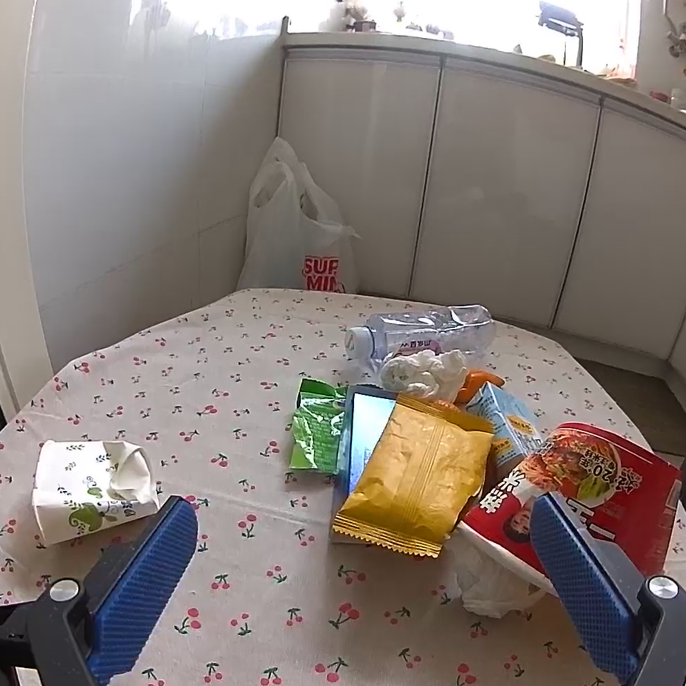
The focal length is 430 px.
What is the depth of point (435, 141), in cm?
88.7
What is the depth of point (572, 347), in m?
1.094
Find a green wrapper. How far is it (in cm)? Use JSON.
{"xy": [320, 408], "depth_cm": 34.6}
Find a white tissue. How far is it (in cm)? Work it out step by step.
Pixel: (427, 377)
Edge pixels: (379, 375), (466, 375)
Apparent size = 466 − 379 = 87 px
Actual size ≈ 7.4 cm
Distance = focal length × actual size / apparent size = 430 × 7.4 / 87 = 36.6 cm
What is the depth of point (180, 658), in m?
0.173
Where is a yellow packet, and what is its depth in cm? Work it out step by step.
Pixel: (427, 461)
Edge pixels: (371, 454), (464, 504)
Apparent size = √((464 − 371)² + (504 − 454)²) = 106 px
Actual size ≈ 6.3 cm
Distance = focal length × actual size / apparent size = 430 × 6.3 / 106 = 25.6 cm
